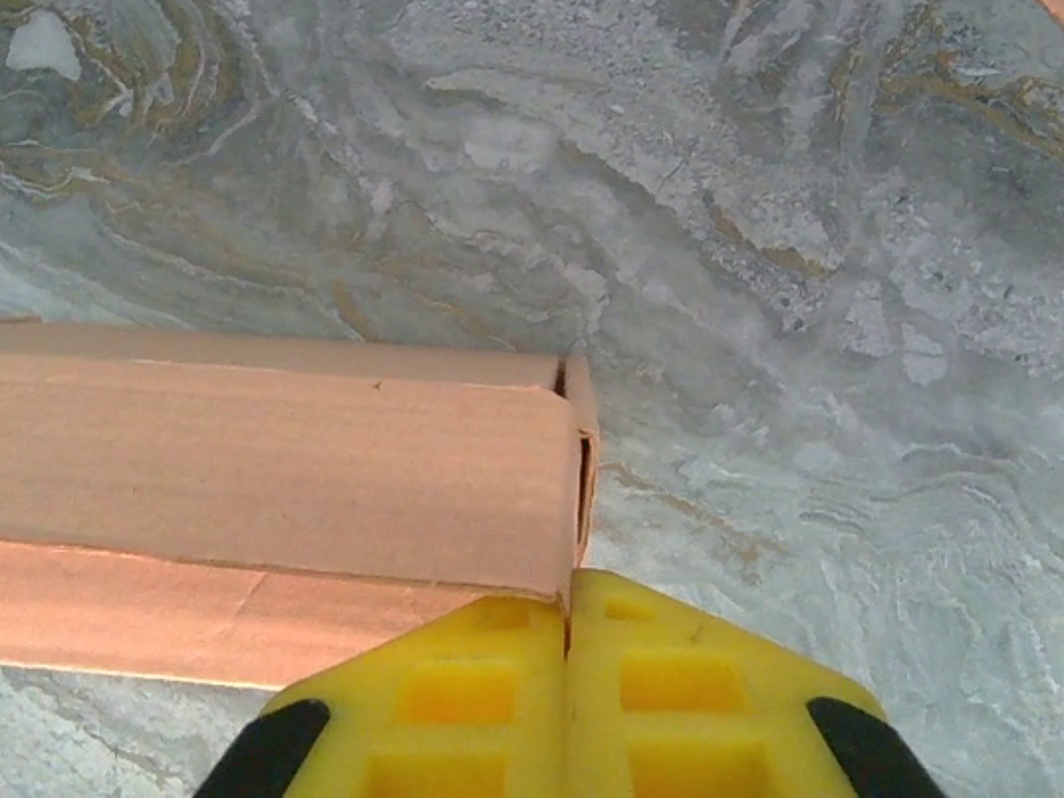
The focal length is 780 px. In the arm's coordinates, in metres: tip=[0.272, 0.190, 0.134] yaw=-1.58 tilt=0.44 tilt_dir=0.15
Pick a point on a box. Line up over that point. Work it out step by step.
Box: at (241, 473)
Spot straight below the gripper: (596, 449)
Offset right in the picture ≈ -0.042 m
Offset up in the picture ≈ 0.017 m (as if seen from straight overhead; perspective puts the point's pixel below the landing spot)
Picture right, in the arm's axes = (cos(yaw), sin(yaw)) = (cos(-1.58), sin(-1.58)) = (-0.009, -1.000)
Picture up, in the arm's axes = (-sin(yaw), cos(yaw)) = (1.000, -0.009)
Move = offset right · picture right + offset up · picture up = -0.042 · (-0.009, -1.000) + 0.017 · (1.000, -0.009) = (0.017, 0.042) m
New position = tip + move = (0.272, 0.190) + (0.017, 0.042) = (0.289, 0.232) m
Length of the move = √(0.017² + 0.042²) = 0.045 m
Lined up already (within 0.02 m)? 0.045 ≥ 0.02, so no
